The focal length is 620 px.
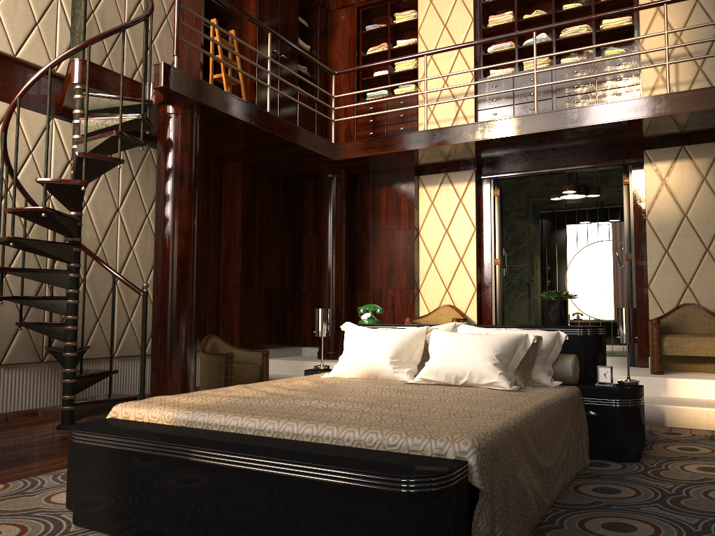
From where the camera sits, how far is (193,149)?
174 inches

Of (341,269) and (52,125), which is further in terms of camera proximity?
(341,269)

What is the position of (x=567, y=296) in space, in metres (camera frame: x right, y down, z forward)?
(1.16, 0.16, 3.44)

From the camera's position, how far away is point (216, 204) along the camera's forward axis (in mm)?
5989

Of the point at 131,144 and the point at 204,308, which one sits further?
the point at 204,308

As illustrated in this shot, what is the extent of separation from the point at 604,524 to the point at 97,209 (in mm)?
4143

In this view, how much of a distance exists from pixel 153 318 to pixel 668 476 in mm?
3261

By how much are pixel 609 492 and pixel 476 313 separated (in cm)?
348

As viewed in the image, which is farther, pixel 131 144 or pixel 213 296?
pixel 213 296

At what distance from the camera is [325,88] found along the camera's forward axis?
697 cm

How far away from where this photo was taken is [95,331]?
4749 millimetres

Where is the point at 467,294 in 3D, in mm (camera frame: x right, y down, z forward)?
(1064, 253, 5991)

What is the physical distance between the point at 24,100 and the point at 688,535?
4.68 metres

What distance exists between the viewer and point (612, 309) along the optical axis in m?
7.14

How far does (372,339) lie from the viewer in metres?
3.18

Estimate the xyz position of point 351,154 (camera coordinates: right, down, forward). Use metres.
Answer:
(-0.06, -1.08, 5.87)

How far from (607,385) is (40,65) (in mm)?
4267

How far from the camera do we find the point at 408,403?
93.5 inches

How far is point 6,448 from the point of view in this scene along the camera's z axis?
331cm

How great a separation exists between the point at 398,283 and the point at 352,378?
2992 millimetres

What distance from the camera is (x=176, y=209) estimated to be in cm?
432

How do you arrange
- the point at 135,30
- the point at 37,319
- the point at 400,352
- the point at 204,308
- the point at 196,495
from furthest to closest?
the point at 204,308
the point at 135,30
the point at 37,319
the point at 400,352
the point at 196,495

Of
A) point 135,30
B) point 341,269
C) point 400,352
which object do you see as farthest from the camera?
point 341,269
